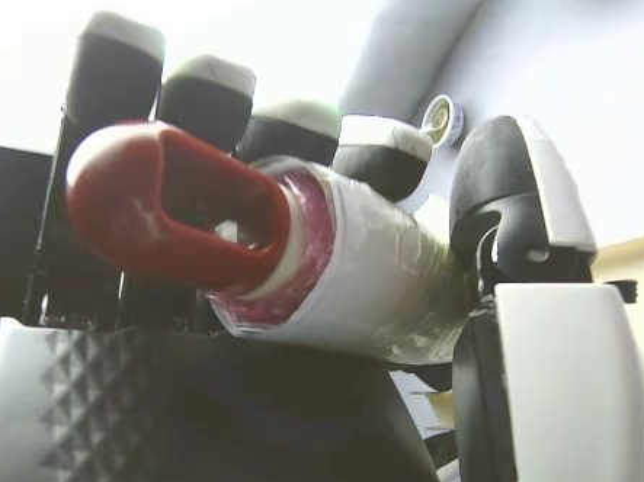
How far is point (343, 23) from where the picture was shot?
45.9 centimetres

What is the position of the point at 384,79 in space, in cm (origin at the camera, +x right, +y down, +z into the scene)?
(6.0, -15.5, 49.5)

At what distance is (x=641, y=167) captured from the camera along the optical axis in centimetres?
29.5

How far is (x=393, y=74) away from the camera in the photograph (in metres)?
0.494

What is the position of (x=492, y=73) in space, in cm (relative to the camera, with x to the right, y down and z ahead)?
(14.3, -14.0, 43.0)

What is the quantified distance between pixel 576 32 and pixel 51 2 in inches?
16.26

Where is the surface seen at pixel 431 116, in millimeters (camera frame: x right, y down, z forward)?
(106, -120, 495)

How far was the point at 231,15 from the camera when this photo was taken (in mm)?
449

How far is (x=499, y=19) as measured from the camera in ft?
1.412

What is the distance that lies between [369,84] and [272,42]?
0.330ft

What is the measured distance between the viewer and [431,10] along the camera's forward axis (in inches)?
18.02

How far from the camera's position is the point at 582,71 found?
34.5cm

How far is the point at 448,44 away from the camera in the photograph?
480 mm

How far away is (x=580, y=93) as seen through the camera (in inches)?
13.57
